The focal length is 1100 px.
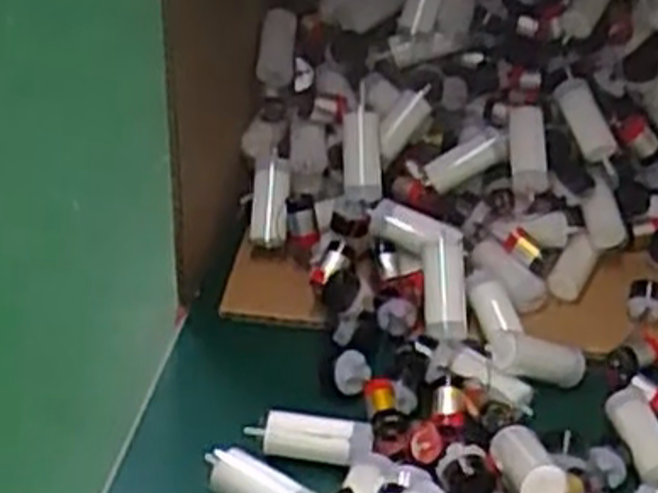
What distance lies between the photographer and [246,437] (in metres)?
0.509

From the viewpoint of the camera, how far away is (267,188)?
61.2 cm

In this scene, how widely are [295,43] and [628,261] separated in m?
0.235

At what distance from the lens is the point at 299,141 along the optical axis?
0.626m

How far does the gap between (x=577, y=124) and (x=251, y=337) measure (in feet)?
0.717

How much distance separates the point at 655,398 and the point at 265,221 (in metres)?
0.229

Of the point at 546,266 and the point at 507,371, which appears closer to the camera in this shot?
the point at 507,371

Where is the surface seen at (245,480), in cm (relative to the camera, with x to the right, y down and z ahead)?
(-3.6, 10.1, 47.9)

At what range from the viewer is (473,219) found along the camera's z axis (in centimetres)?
61.5

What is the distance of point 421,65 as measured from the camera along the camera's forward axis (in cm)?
67.1

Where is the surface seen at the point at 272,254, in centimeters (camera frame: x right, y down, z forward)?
(-3.1, 0.5, 61.3)

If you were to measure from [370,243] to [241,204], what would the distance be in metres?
0.093

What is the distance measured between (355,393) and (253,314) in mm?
84

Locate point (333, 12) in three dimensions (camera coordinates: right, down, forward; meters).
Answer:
(0.003, -0.145, 0.682)

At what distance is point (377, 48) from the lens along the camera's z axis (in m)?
0.662

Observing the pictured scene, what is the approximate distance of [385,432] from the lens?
1.610 feet

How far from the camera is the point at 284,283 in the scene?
0.602 metres

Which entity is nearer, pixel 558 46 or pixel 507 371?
pixel 507 371

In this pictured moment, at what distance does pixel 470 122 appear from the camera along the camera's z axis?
2.183 ft

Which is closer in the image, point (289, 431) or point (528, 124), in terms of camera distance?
point (289, 431)
